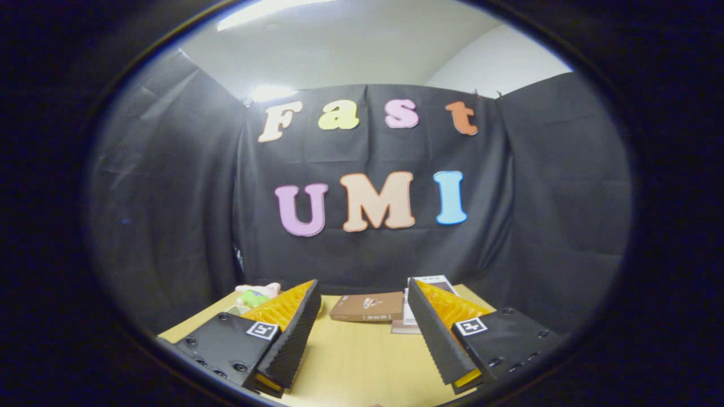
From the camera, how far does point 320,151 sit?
96.2 cm

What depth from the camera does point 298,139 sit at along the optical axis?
0.975 m

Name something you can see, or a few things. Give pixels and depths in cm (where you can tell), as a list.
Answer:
- flat brown box (365, 308): 58.5 cm
- light wooden table (356, 356)

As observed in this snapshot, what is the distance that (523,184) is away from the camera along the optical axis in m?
0.764

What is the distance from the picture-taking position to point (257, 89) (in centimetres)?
101.0

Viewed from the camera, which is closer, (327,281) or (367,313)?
(367,313)

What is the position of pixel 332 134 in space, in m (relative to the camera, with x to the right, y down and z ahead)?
(-0.195, -0.494, 0.962)

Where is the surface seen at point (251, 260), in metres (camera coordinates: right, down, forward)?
(-0.709, 0.354, 0.947)

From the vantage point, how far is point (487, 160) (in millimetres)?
865

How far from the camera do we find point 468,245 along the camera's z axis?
0.856 meters

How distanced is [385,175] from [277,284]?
82.1 centimetres

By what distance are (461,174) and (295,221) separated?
94.5 centimetres

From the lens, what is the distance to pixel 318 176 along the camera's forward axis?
95.7cm

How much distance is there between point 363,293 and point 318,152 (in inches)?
36.21

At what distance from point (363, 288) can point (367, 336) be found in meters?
0.447

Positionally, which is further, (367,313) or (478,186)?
(478,186)

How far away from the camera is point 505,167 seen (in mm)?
846
